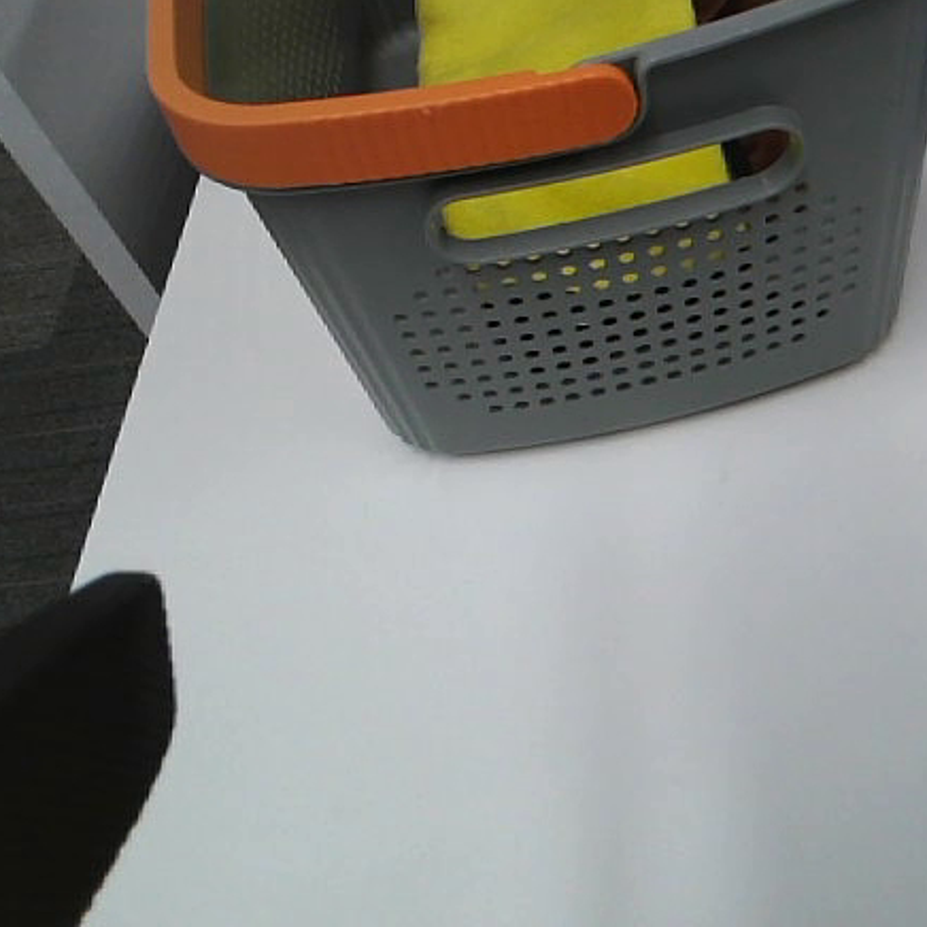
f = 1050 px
Report the horizontal and vertical correction that brings the gripper in line with the yellow cloth at column 547, row 15. Answer: left by 0.7in / up by 2.1in
Report the horizontal and vertical correction that brings the gripper in line with the orange handle at column 390, row 120. Answer: left by 2.0in / up by 1.4in
How far should I advance the hand so its fingertips are level with the yellow cloth at column 547, row 15? Answer: 17.0in
Compute the distance along the gripper's forward axis from the finger tips to the orange handle at column 390, row 120. Answer: 7.1in
